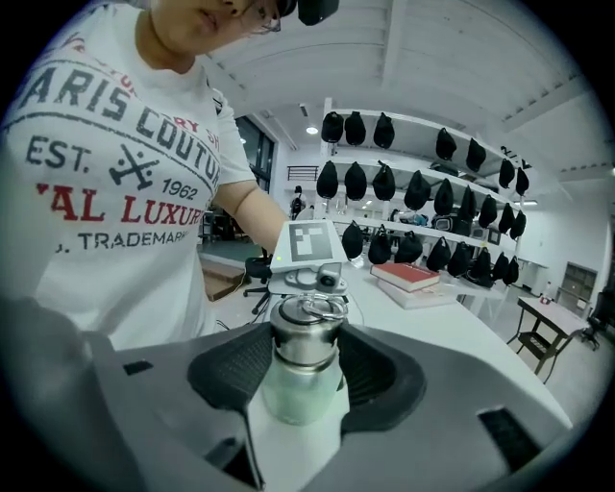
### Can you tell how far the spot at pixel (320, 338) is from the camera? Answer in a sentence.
The estimated depth of the spot at pixel (320, 338) from the camera is 8.0 cm.

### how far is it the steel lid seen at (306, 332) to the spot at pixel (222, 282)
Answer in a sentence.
Taking depth into account, the steel lid seen at (306, 332) and the spot at pixel (222, 282) are 222.8 cm apart.

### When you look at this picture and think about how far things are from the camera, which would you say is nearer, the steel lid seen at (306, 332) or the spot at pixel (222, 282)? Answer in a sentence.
Of the steel lid seen at (306, 332) and the spot at pixel (222, 282), nearest the camera position is the steel lid seen at (306, 332).

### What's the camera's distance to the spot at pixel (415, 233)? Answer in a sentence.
Looking through the camera, the spot at pixel (415, 233) is about 88.3 cm away.

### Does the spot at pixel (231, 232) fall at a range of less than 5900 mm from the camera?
Yes

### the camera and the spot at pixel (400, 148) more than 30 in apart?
Yes

